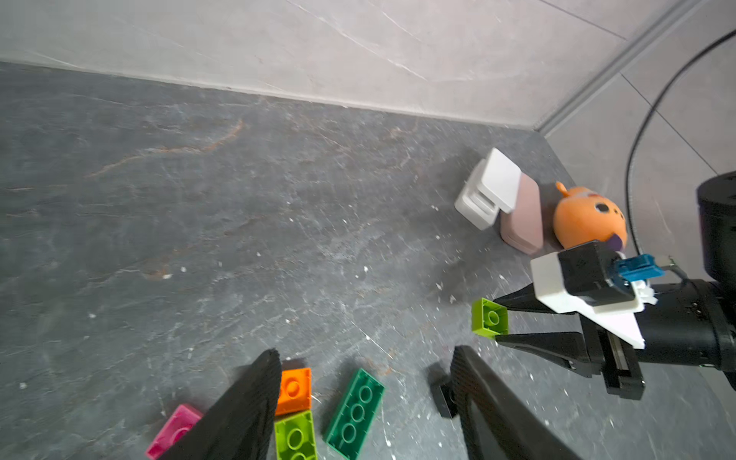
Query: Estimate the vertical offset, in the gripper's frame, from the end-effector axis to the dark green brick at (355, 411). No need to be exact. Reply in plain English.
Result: In tool coordinates, the vertical delta from the gripper's pointing axis to the dark green brick at (355, 411) is 18 cm down.
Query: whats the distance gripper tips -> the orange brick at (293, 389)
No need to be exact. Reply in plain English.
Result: The straight-line distance between the gripper tips and the orange brick at (293, 389) is 19 cm.
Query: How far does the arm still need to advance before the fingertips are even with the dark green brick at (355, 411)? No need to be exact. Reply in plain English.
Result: Along the gripper's pointing direction, the dark green brick at (355, 411) lies ahead of the fingertips by 8 cm.
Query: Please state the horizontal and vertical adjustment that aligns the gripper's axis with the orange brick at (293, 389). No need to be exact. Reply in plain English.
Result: The in-plane displacement from the gripper axis to the orange brick at (293, 389) amounts to 7 cm left and 16 cm down.
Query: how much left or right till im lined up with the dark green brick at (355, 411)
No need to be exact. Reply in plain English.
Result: Taken left-right from the claw, the dark green brick at (355, 411) is located 1 cm left.
